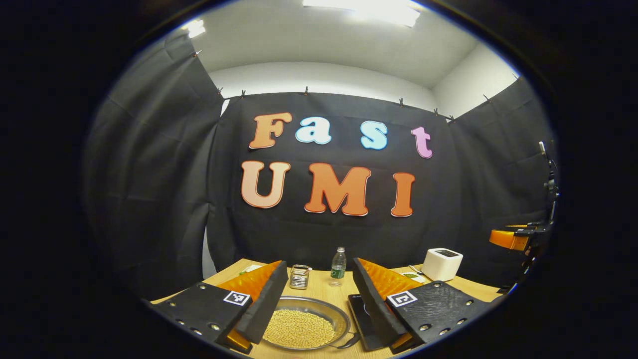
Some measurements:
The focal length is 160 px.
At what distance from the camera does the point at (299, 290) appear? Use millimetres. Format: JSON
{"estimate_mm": 530}
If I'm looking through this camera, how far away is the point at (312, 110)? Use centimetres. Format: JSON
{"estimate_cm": 100.7}
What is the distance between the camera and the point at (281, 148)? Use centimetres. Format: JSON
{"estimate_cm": 95.9}
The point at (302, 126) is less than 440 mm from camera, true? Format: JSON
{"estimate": false}
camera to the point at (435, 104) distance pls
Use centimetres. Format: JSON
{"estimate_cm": 142.8}
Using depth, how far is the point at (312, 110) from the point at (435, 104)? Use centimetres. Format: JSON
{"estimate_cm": 172.6}
